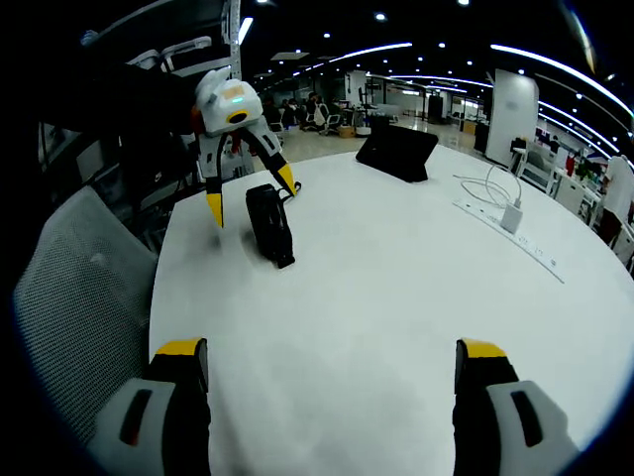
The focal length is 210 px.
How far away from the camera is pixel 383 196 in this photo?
0.418m

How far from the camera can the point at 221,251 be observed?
305mm

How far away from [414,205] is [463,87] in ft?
22.926

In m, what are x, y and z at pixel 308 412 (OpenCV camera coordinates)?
(-0.014, 0.140, 0.133)

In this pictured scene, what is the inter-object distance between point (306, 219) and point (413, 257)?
0.187m

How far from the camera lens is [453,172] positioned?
1.836ft

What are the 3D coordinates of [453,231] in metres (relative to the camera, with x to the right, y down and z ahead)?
(0.222, -0.021, 0.316)

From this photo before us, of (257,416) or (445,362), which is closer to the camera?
(257,416)

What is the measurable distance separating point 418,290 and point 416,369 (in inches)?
3.90

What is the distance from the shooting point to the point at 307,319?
0.209 metres

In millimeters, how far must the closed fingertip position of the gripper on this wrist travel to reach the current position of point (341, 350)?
68

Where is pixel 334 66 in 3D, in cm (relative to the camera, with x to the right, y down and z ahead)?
(28.2, -538.1, 473.7)

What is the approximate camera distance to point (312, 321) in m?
0.207

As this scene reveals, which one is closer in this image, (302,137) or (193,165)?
(193,165)

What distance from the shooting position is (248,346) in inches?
7.23

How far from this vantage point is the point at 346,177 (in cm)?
51.3

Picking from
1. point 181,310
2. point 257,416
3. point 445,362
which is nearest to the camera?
point 257,416

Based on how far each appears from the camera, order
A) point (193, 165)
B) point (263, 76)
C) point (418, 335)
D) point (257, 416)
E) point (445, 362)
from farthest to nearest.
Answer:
point (263, 76)
point (193, 165)
point (418, 335)
point (445, 362)
point (257, 416)

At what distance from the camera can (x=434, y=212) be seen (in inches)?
14.37

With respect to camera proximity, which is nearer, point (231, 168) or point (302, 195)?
point (302, 195)

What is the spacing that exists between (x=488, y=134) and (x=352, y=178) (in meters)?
5.211

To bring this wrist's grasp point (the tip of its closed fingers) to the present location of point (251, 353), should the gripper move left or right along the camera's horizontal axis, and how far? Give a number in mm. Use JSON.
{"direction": "left", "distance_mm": 77}

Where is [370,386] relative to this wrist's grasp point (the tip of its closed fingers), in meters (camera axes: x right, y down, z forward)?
(0.036, 0.062, 0.023)

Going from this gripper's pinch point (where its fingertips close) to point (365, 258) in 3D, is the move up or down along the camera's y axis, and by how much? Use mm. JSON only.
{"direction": "up", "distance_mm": 42}

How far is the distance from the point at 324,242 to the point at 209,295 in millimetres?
178

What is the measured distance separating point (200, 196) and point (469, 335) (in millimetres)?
638

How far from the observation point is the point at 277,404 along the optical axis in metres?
0.138
